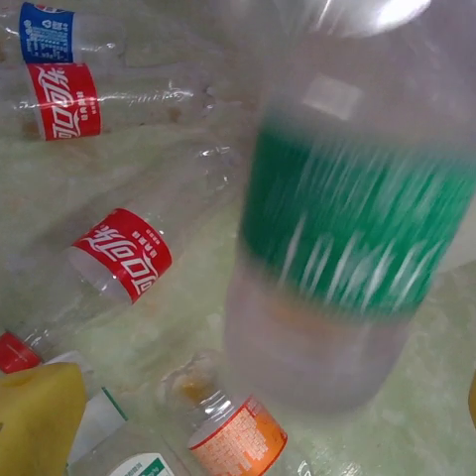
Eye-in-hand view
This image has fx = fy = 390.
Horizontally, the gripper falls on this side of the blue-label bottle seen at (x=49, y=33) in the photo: right
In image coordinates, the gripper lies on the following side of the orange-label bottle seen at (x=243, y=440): right.
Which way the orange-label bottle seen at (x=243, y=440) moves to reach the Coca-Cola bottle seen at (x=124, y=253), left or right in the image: left.
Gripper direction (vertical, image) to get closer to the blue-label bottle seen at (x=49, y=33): up.
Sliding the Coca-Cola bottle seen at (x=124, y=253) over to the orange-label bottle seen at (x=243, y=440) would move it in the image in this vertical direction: down.
